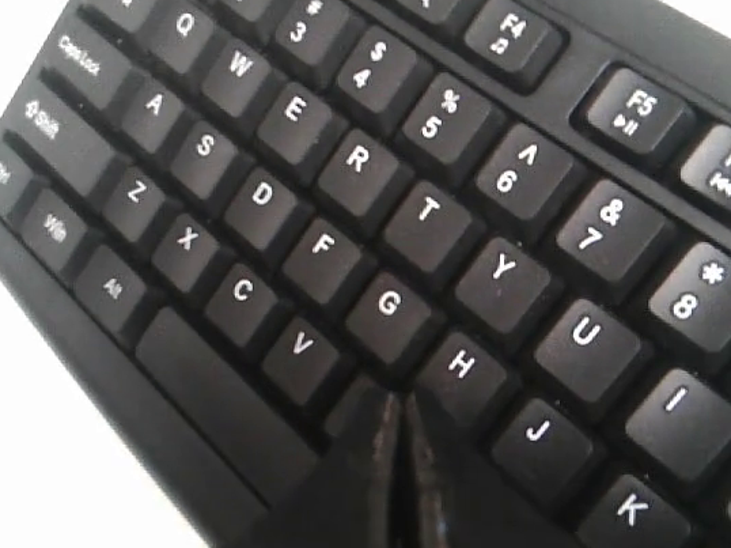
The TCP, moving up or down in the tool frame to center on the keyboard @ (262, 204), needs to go 1.6 inches up.
